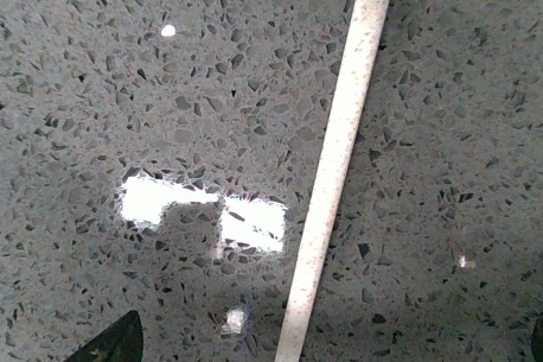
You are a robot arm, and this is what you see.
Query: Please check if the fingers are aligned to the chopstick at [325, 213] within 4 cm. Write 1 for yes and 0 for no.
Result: 1
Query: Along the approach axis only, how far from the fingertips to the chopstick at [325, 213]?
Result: approximately 0.6 in
